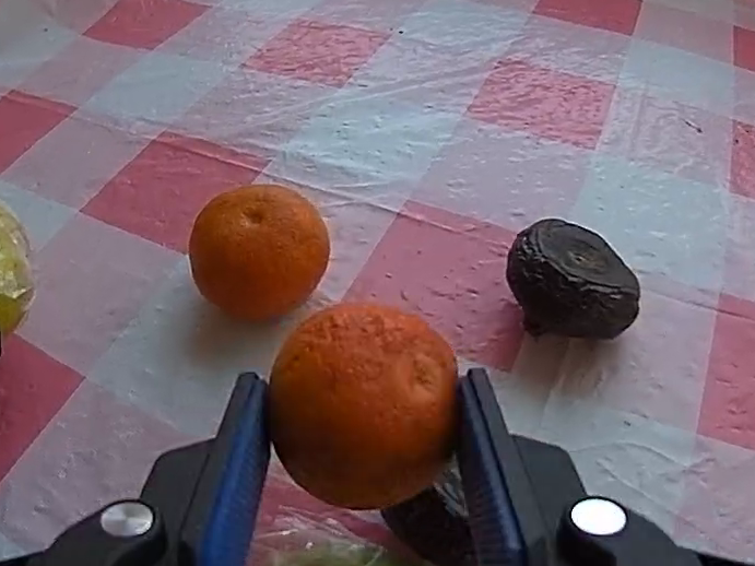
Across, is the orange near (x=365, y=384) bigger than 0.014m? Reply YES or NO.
YES.

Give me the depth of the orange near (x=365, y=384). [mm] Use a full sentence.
Relative to the camera, the orange near (x=365, y=384) sits at a depth of 109mm.

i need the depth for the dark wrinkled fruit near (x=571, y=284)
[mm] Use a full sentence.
In this image, the depth of the dark wrinkled fruit near (x=571, y=284) is roughly 173mm.

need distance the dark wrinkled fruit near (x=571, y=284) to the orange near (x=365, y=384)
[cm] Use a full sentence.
The vector from the dark wrinkled fruit near (x=571, y=284) to the orange near (x=365, y=384) has a length of 8.5cm.

